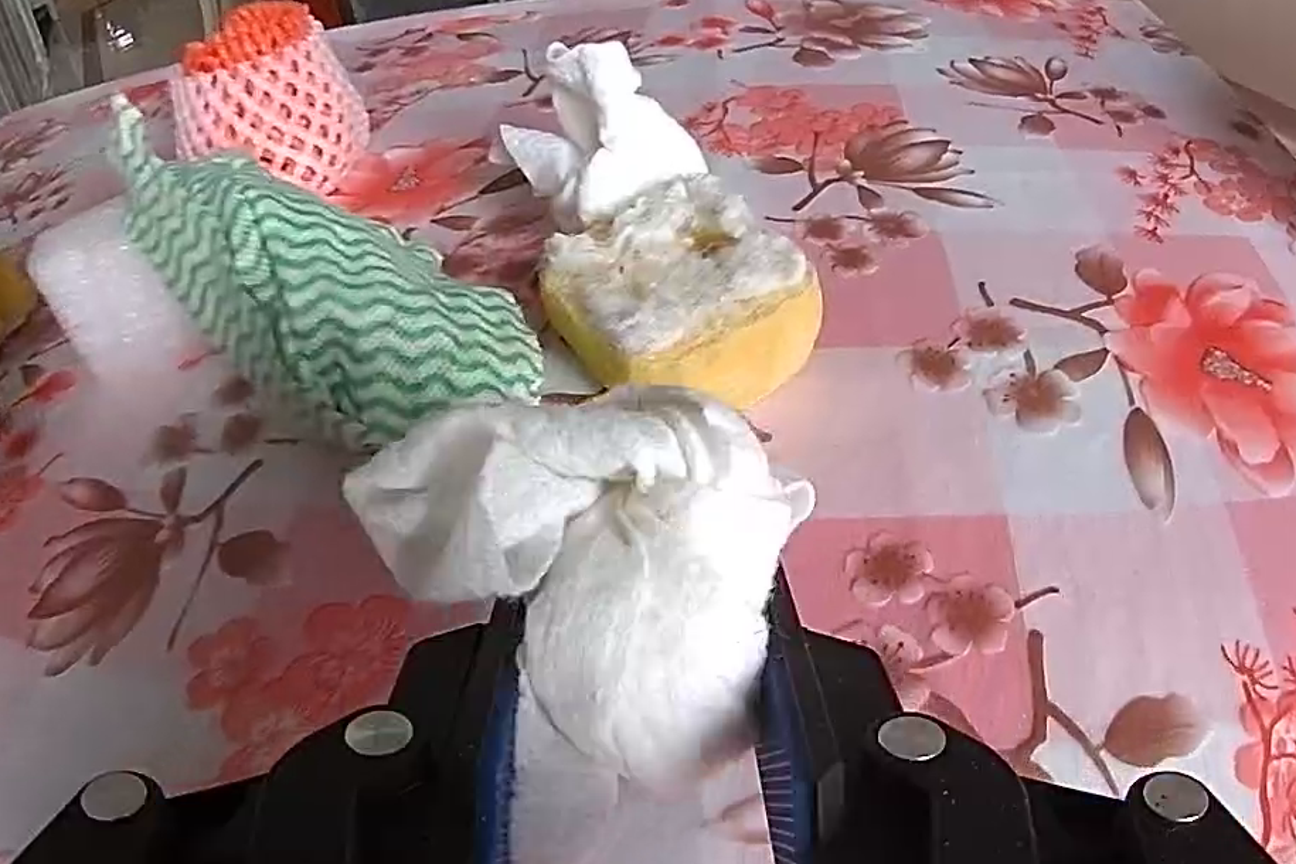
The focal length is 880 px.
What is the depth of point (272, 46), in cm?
29.5
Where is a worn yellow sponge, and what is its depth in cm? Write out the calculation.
Pixel: (674, 288)
Edge pixels: (578, 359), (797, 246)
Size in pixels = √((797 - 578)² + (359 - 246)²) = 246 px
Physical size ≈ 6.0 cm
Depth = focal length · physical size / size in pixels = 880 · 6.0 / 246 = 21.5 cm
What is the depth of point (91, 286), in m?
0.228
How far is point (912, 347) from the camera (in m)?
0.225
